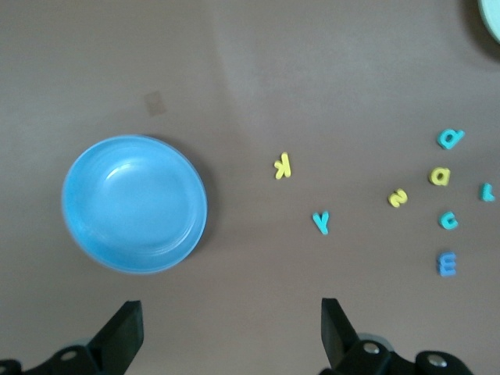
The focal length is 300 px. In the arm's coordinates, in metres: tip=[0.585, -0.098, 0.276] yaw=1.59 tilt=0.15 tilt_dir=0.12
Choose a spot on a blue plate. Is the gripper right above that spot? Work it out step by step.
Blue plate: at (134, 205)
Where the gripper would land: (242, 187)
Offset right in the image ≈ -0.156 m
Offset up in the image ≈ -0.022 m
Image right, in the arm's axes = (cos(yaw), sin(yaw)) = (cos(1.59), sin(1.59)) = (-0.019, 1.000)
Image up, in the arm's axes = (-sin(yaw), cos(yaw)) = (-1.000, -0.019)
Move = offset right × image right + offset up × image up = -0.156 × (-0.019, 1.000) + (-0.022) × (-1.000, -0.019) = (0.025, -0.156) m
Goal = tip + move = (0.585, -0.098) + (0.025, -0.156) = (0.610, -0.254) m
Length of the move = √(0.025² + (-0.156)²) = 0.158 m
Lined up (within 0.02 m)? 0.158 ≥ 0.02, so no
